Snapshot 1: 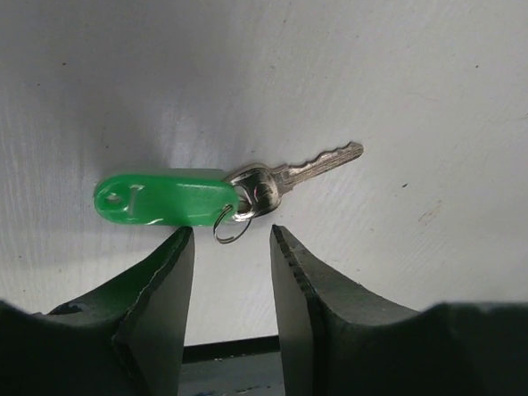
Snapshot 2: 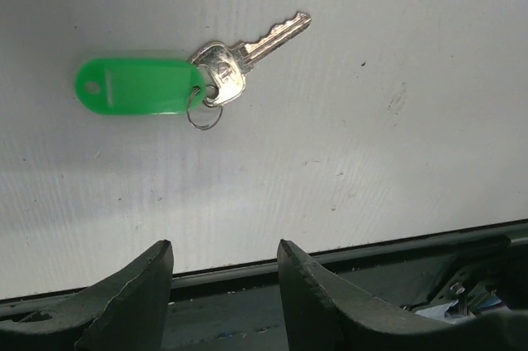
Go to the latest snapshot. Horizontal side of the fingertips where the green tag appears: left
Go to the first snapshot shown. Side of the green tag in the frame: left.
